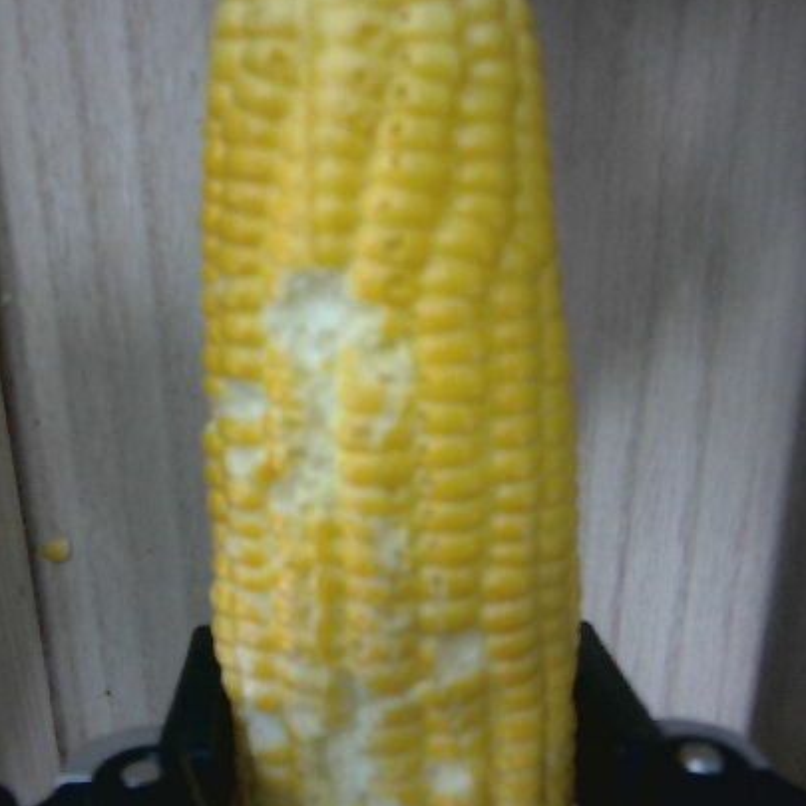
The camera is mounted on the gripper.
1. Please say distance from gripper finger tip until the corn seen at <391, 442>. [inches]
2.8 inches
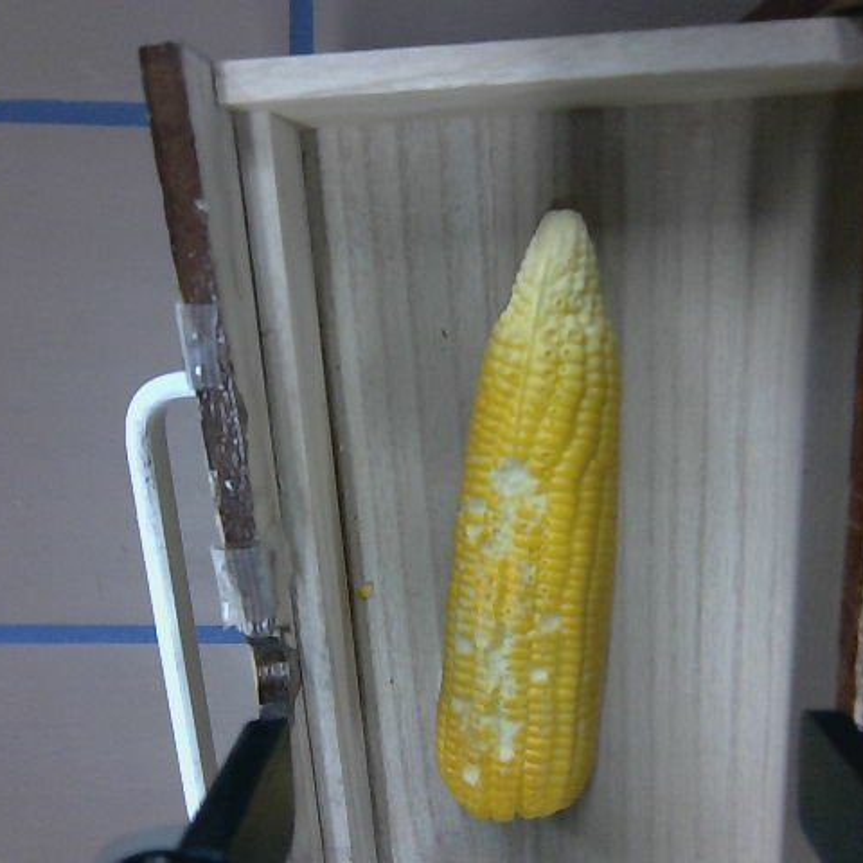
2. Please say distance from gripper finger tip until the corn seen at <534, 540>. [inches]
3.2 inches
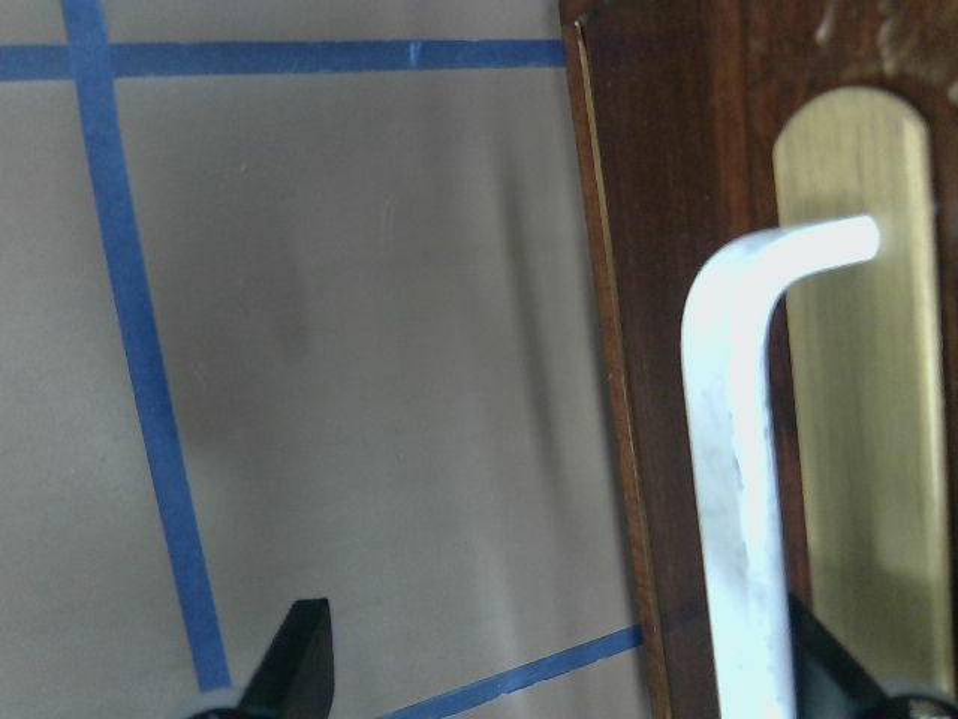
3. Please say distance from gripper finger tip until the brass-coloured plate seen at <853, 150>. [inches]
4.8 inches
